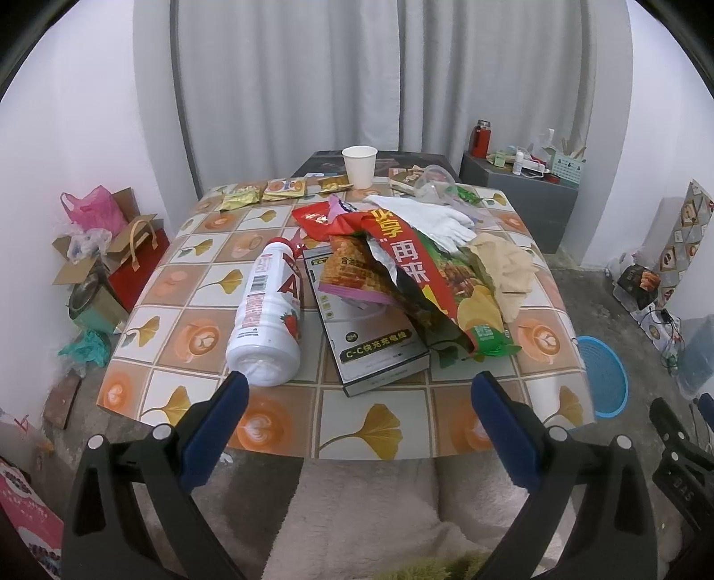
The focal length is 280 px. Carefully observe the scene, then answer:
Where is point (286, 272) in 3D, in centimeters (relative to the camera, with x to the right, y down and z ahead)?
(-7.6, -3.1, 29.0)

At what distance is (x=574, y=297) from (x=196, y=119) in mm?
2060

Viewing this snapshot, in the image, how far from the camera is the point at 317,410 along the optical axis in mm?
233

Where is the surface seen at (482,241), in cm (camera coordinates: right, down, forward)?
(14.1, -6.8, 28.3)

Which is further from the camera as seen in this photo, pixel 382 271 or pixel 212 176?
pixel 212 176

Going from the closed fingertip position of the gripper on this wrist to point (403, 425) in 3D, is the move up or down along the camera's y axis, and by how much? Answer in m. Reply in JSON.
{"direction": "down", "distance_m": 0.074}

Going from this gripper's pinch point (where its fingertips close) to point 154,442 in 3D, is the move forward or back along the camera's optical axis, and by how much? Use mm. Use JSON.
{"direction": "back", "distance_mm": 75}

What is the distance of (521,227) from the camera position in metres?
0.479

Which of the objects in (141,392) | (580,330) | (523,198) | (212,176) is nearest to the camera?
(141,392)

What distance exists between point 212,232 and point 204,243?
3.9cm

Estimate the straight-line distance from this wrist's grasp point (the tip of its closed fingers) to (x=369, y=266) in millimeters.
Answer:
124

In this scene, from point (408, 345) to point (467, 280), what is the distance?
0.078 m

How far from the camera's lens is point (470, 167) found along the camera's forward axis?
3.658ft

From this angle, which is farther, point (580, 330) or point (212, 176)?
point (212, 176)

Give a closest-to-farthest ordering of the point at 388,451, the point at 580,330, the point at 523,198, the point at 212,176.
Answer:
1. the point at 388,451
2. the point at 580,330
3. the point at 523,198
4. the point at 212,176

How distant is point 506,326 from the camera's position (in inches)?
11.65

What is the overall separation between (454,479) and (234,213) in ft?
2.014

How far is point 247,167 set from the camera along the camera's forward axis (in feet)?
4.059

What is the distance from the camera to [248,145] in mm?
1141

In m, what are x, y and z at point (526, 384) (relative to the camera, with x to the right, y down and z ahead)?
(0.177, 0.087, 0.239)

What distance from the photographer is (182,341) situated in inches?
11.32

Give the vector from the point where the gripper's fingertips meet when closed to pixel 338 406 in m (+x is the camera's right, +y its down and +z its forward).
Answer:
(-0.017, 0.060, 0.106)

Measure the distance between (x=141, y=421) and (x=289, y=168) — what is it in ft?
4.303

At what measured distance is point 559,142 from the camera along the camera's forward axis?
3.040 ft

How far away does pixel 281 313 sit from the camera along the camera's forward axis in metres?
0.241

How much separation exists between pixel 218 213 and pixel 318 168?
0.473 metres

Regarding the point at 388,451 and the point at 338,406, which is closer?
the point at 388,451
